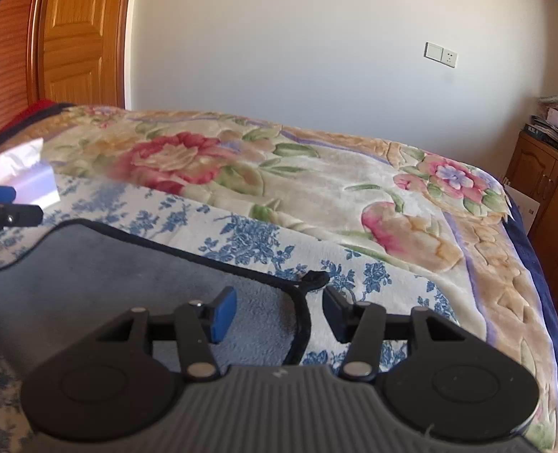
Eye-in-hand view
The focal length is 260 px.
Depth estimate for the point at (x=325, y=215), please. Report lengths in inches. approximately 14.3 in
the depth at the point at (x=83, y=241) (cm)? approximately 22.6 cm
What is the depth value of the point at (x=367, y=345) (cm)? approximately 6.6 cm
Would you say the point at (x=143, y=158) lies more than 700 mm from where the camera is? no
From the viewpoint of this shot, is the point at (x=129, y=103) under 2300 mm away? yes
